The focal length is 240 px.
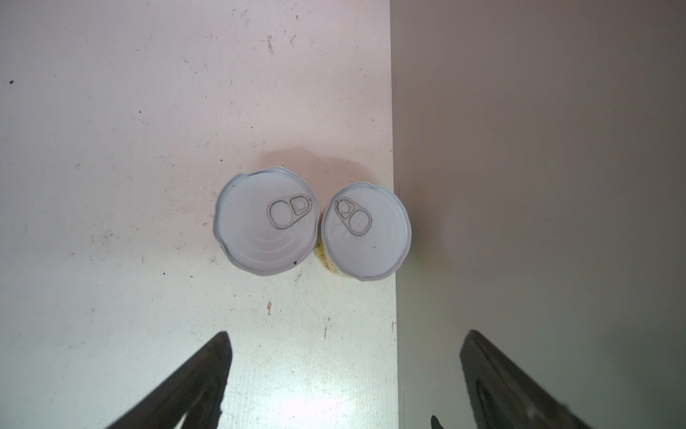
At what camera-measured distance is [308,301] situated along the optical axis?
227 mm

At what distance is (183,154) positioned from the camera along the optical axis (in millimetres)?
224

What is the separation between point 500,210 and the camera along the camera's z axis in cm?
13.9

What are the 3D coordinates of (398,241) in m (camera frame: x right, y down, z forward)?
(0.044, 0.024, 0.196)

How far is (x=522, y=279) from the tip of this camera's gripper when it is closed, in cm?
9.8

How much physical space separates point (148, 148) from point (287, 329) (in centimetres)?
19.9

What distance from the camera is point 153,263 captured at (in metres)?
0.20

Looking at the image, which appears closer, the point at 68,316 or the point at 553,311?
the point at 553,311

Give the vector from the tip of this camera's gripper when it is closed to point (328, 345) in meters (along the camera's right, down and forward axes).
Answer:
(-0.015, 0.066, 0.130)

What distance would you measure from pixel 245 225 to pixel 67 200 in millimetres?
159

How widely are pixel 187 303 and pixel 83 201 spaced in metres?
0.12

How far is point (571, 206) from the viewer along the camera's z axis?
104 mm

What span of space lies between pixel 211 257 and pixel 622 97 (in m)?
0.27

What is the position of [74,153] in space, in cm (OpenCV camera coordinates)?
(-22.9, -4.5, 20.3)

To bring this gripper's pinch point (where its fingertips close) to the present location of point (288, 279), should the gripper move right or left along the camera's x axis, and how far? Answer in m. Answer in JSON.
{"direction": "left", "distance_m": 0.052}

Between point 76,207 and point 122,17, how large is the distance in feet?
0.58

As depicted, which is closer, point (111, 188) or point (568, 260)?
point (568, 260)

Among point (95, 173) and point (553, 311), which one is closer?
point (553, 311)

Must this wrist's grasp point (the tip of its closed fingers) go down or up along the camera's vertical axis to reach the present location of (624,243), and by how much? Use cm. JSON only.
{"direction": "up", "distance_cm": 3.9}

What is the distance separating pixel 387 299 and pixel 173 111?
0.27 meters

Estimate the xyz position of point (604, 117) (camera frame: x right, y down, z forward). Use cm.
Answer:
(10.4, -3.5, 9.6)

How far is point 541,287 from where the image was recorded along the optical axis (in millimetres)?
114

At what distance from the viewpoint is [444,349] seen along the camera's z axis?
174 mm

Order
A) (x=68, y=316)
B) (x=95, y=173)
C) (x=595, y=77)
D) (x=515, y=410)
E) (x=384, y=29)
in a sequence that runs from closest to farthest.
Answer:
(x=515, y=410)
(x=595, y=77)
(x=68, y=316)
(x=95, y=173)
(x=384, y=29)

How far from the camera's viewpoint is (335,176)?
0.26 meters

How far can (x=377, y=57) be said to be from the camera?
0.30 meters

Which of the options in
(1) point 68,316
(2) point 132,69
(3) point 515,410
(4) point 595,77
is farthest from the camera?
(2) point 132,69
